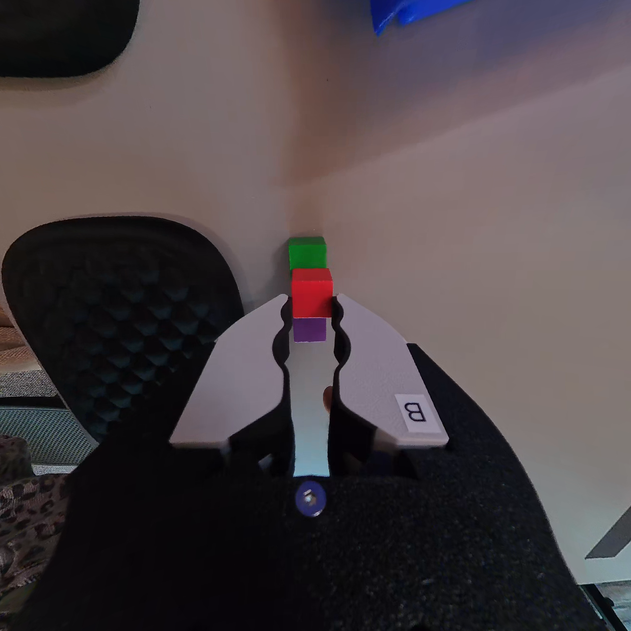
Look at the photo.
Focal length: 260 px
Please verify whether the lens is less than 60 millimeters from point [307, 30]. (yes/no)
no

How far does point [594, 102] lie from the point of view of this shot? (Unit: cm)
about 13.2 centimeters

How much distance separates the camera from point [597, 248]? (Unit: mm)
about 168 millimeters

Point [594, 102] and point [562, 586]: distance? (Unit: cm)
about 20.2 centimeters

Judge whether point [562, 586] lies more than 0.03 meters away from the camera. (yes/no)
yes

